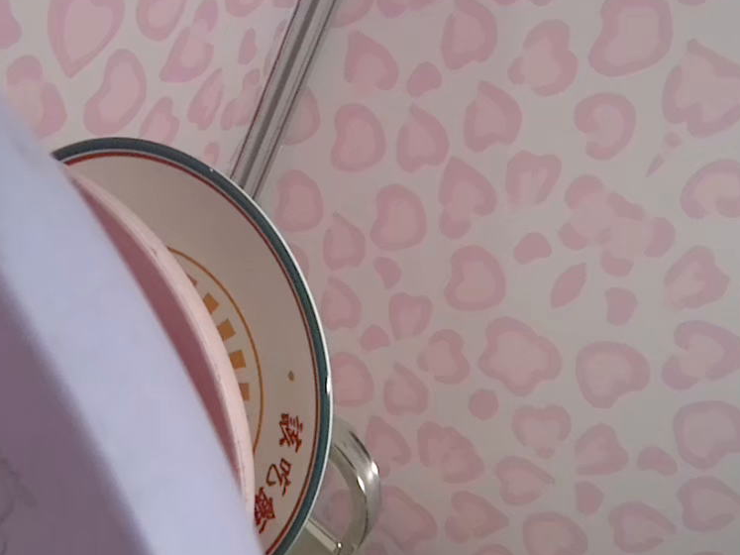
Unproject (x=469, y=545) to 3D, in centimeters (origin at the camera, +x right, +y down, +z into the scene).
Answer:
(12.2, 32.2, 84.3)

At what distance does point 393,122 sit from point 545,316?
0.261m

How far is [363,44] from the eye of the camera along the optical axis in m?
0.759

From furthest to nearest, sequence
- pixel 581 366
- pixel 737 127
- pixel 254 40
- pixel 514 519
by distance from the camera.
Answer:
1. pixel 514 519
2. pixel 581 366
3. pixel 254 40
4. pixel 737 127

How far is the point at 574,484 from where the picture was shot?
2.563 feet

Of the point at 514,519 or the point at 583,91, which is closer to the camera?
the point at 583,91

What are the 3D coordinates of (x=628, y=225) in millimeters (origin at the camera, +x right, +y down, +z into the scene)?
(251, -44, 708)

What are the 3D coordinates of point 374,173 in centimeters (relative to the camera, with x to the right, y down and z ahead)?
(0.0, -10.8, 78.7)

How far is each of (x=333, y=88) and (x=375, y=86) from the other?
0.169 ft

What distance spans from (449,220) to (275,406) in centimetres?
52.2

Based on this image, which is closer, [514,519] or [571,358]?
[571,358]

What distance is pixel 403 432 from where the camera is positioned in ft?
2.777

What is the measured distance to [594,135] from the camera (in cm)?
70.2

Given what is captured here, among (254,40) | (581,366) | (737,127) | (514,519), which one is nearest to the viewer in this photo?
(737,127)

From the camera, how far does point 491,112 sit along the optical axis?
73.1 cm

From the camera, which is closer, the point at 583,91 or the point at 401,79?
the point at 583,91

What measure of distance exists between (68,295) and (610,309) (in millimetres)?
728

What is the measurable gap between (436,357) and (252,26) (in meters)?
0.402

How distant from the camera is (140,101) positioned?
596mm

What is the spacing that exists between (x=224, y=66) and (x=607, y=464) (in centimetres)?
57.6

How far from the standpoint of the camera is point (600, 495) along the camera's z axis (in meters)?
0.771

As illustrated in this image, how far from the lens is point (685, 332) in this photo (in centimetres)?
71.0

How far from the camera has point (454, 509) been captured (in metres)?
0.841
